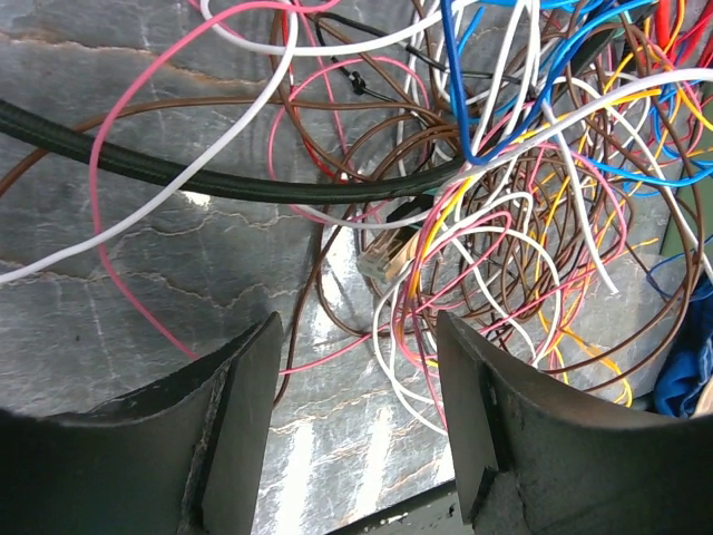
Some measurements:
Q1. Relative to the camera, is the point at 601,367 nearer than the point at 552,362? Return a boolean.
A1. false

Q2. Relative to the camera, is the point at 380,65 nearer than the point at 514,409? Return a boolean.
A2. false

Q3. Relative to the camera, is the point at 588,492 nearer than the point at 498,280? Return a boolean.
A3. true

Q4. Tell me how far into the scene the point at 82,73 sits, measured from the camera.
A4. 101mm

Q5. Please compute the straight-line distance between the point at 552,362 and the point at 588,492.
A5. 257mm

